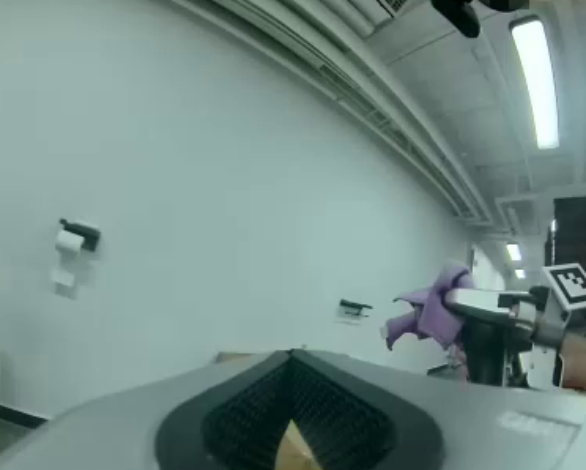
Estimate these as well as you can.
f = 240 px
Looking at this photo, what's the depth of the surface at 361,308? Use a full sentence.
The camera is separated from the surface at 361,308 by 179 cm.
What's the range from the camera to the surface at 339,95? Tell me briefly.
The depth at the surface at 339,95 is 168 cm.
How far away from the viewer does the surface at 246,22 sit? Use a full sentence.
The photo places the surface at 246,22 at a depth of 127 cm.
In terms of depth, which comes first from the camera: the surface at 155,279 or the surface at 426,120? Use a full sentence.
In the comparison between the surface at 155,279 and the surface at 426,120, the closer to the camera is the surface at 155,279.
Given the surface at 441,313 and the surface at 98,276, return the one farther from the camera. Use a full sentence.
Of the pair the surface at 441,313 and the surface at 98,276, the one farther out is the surface at 98,276.
